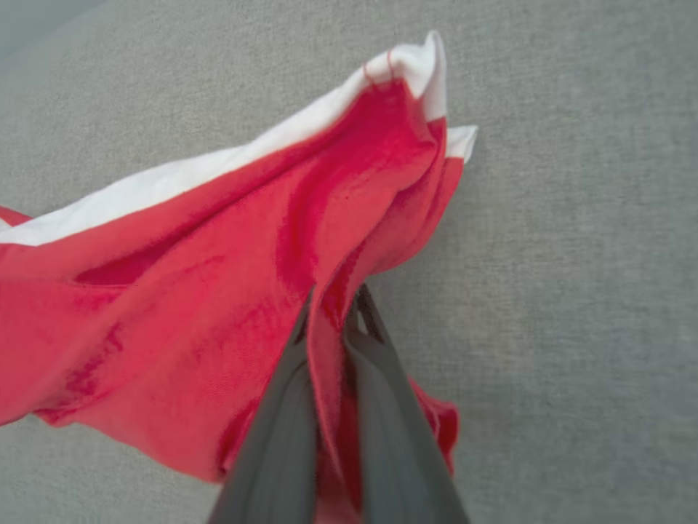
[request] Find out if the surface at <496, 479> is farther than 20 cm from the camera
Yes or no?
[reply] no
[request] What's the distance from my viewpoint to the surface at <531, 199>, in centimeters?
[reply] about 14.0 cm
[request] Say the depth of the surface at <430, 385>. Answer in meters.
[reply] about 0.140 m
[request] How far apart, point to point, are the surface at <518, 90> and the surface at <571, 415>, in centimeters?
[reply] about 12.4 cm
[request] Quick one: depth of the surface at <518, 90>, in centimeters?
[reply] about 14.8 cm
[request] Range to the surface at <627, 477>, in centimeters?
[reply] about 12.1 cm
